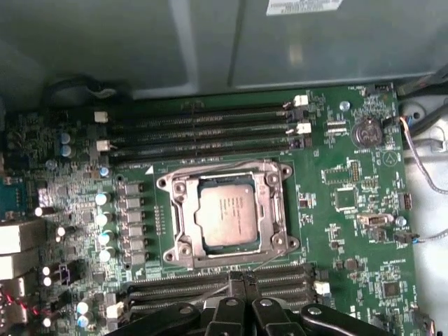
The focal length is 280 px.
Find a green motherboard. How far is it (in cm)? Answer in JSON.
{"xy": [150, 185], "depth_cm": 20.9}
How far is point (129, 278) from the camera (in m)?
0.206
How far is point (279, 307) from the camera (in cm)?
10.8
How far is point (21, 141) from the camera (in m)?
0.206
